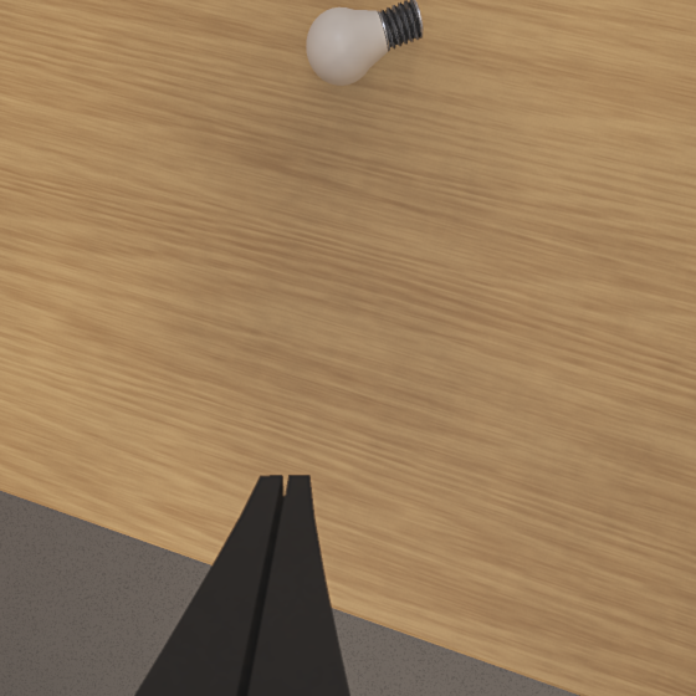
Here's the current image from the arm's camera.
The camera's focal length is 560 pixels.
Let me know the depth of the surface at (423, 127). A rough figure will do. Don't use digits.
twenty-one centimetres
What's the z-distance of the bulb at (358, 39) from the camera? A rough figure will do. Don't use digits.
nineteen centimetres
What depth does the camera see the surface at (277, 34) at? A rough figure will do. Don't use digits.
twenty-two centimetres
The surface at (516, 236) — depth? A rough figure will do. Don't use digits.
twenty-one centimetres
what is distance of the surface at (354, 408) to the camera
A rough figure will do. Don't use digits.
twenty-one centimetres
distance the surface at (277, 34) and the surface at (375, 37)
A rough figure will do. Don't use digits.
five centimetres
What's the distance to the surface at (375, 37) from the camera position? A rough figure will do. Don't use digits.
twenty centimetres
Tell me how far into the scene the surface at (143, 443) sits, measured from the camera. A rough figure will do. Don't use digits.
twenty-two centimetres
